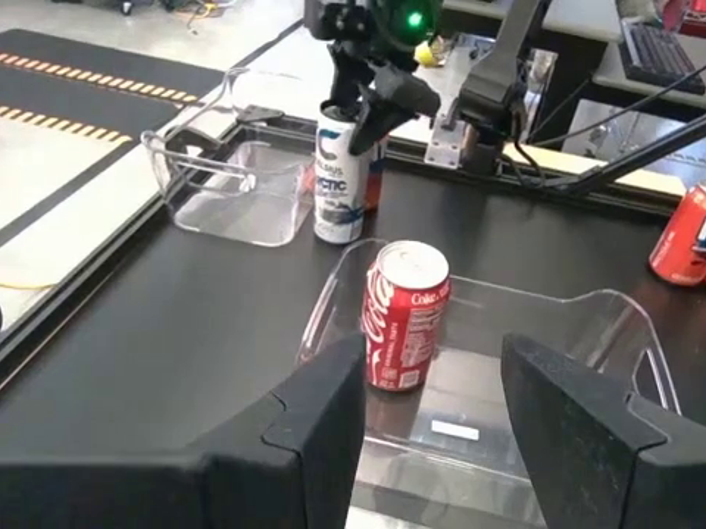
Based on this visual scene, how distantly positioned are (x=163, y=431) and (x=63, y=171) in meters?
2.244

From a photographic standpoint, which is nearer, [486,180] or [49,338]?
[49,338]

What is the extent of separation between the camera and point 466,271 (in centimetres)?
55.2

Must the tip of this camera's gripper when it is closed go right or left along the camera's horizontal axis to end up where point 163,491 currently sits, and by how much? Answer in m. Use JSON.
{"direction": "left", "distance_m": 0.035}

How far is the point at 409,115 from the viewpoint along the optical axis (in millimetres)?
455

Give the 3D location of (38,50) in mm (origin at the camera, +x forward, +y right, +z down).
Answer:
(3291, -2016, -1383)

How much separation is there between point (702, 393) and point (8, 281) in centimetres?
197.4

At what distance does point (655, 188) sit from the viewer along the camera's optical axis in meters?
0.726

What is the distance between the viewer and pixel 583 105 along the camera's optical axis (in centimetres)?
108.6

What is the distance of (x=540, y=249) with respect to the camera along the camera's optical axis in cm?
59.5

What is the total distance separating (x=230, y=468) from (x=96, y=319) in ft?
1.589

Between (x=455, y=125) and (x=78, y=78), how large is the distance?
298.8cm

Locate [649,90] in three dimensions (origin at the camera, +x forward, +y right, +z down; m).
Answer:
(0.971, 0.642, -0.379)

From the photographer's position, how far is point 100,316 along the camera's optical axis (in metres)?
0.470

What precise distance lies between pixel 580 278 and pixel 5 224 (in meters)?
2.127

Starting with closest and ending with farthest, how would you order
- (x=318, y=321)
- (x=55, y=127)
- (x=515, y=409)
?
(x=515, y=409)
(x=318, y=321)
(x=55, y=127)

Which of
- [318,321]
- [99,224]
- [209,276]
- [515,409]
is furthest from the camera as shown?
[99,224]

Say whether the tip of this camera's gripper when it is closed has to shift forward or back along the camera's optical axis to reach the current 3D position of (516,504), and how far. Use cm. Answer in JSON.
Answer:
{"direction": "forward", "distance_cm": 24.1}

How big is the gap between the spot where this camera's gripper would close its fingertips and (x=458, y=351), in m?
0.367

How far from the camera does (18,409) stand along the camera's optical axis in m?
0.395

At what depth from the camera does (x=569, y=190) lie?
26.83 inches

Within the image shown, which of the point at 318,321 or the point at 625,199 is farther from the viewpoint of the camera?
the point at 625,199

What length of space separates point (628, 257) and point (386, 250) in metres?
0.406

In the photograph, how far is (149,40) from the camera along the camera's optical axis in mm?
3608

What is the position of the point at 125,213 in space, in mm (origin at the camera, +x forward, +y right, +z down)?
(2031, -915, -205)

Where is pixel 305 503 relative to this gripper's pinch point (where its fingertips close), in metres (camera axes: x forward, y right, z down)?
(-0.048, -0.027, 0.009)

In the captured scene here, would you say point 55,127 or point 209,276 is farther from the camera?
point 55,127
